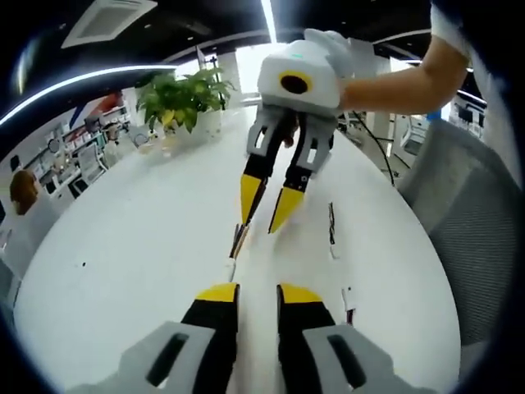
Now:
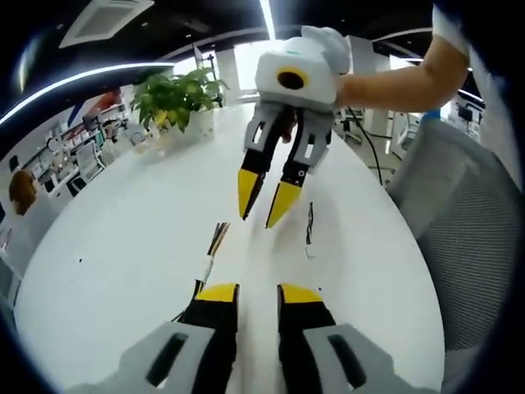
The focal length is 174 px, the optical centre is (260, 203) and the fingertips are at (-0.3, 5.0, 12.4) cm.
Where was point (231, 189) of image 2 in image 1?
[235, 193]
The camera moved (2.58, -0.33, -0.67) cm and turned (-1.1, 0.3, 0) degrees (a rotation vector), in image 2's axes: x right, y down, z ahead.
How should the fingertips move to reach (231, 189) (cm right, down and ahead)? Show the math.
Same point in image 1: (235, 193)
Lens distortion: small
Corrected for the turn = (235, 193) rotated by (1.1, -0.3, 0) degrees = (234, 190)
Shift in x = 234 - 231 = 3 px, too small to triangulate
Estimated depth ≈ 31.7 cm
Right of the camera ≈ -5.2 cm
Down from the camera ≈ -2.7 cm
From the fingertips = (right, down, depth) - fingertips = (-5.2, -2.7, 31.7) - (-0.3, 5.0, 12.4) = (-4.9, -7.7, 19.3) cm
Between the fingers? no
